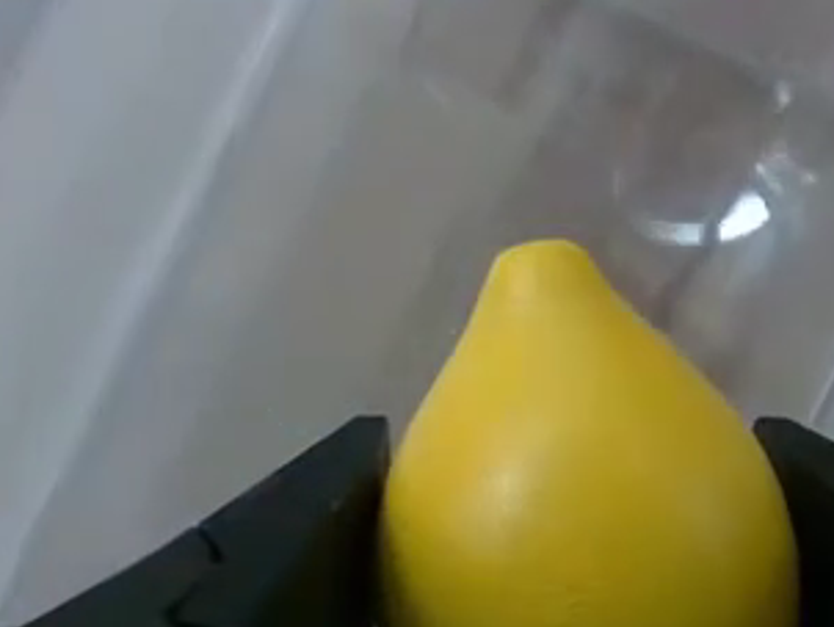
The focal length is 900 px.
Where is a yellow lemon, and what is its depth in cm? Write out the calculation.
Location: (589, 537)
Endpoints: (382, 519), (785, 519)
Apparent size = 785 - 382 = 403 px
Physical size ≈ 3.9 cm
Depth = focal length * physical size / apparent size = 900 * 3.9 / 403 = 8.7 cm
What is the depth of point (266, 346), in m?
0.166
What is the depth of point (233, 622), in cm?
6.0
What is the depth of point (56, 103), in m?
0.171
